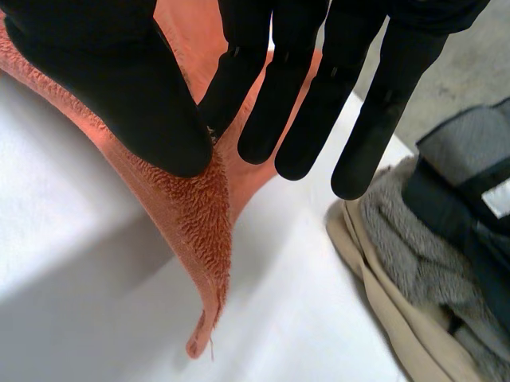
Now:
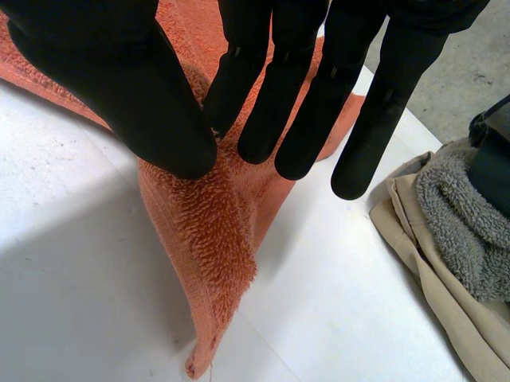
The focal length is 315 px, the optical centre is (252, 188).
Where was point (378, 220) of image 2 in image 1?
[333, 232]
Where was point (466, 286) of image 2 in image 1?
[402, 291]
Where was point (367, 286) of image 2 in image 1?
[316, 293]
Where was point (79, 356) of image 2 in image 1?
[58, 357]
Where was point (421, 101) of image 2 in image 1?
hidden
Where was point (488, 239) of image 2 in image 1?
[419, 252]
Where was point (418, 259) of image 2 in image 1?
[363, 267]
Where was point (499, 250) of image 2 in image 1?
[428, 262]
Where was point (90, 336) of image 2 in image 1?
[68, 341]
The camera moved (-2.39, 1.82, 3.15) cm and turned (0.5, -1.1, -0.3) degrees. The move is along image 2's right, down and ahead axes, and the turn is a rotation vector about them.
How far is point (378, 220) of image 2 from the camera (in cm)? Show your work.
Match in image 1: (333, 232)
Lens distortion: small
Corrected for the turn = (333, 232) rotated by (-0.5, 1.1, 0.3) degrees = (339, 235)
Parallax in x = 339 - 378 = -39 px
Pixels from centre = 339 - 252 = 87 px
Depth = (focal length × move right - pixels from centre × move ahead) / parallax = (315 × (-2.39) - 87 × 3.15) / (-39) = (-752.85 - 274.05) / (-39) = -1026.9 / (-39) = 26.3 cm
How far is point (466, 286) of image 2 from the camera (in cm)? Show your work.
Match in image 1: (402, 291)
Lens distortion: small
Corrected for the turn = (402, 291) rotated by (-0.5, 1.1, 0.3) degrees = (409, 296)
Parallax in x = 409 - 466 = -57 px
Pixels from centre = 409 - 252 = 157 px
Depth = (focal length × move right - pixels from centre × move ahead) / parallax = (315 × (-2.39) - 157 × 3.15) / (-57) = (-752.85 - 494.55) / (-57) = -1247.4 / (-57) = 21.9 cm
